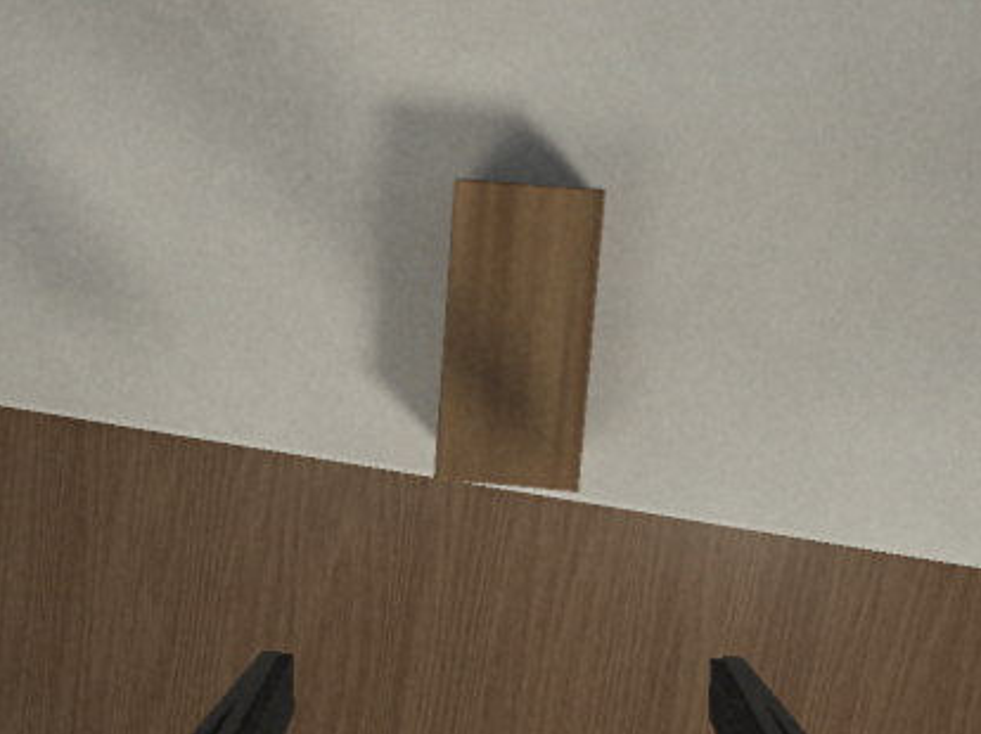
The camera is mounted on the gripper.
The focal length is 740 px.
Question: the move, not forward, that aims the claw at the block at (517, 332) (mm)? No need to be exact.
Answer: Just 3 mm right and 48 mm up.

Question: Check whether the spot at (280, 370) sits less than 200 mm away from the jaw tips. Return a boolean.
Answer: True

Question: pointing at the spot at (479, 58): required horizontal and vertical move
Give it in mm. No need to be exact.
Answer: You'd go 5 mm left and 104 mm up.

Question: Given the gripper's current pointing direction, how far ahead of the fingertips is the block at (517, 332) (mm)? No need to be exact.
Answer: About 36 mm along the axis.

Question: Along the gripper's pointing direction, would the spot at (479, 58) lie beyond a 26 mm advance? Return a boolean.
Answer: True

